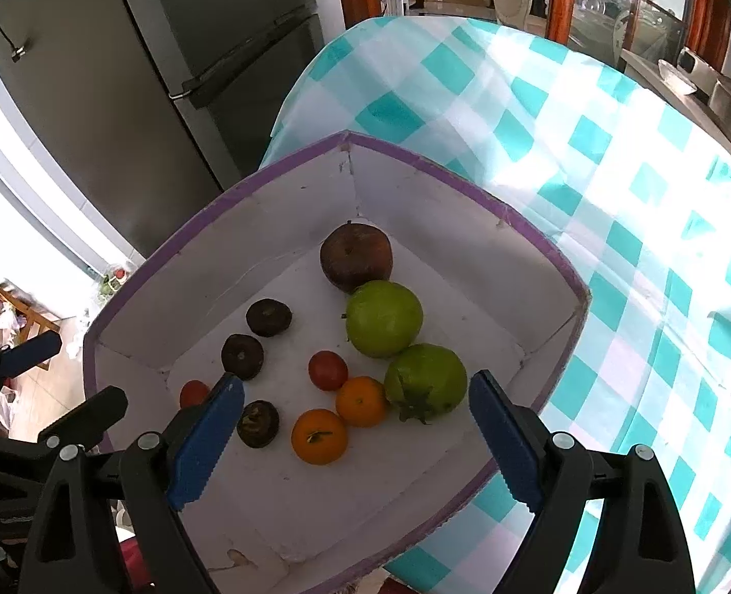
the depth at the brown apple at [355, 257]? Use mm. Estimated at 263 mm.
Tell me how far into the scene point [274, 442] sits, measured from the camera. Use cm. Depth: 25.0 cm.
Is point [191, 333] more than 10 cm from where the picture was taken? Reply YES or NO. YES
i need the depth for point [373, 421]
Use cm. Close to 23.0 cm.
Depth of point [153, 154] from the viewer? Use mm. Depth: 519 mm.
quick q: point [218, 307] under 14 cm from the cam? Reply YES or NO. NO
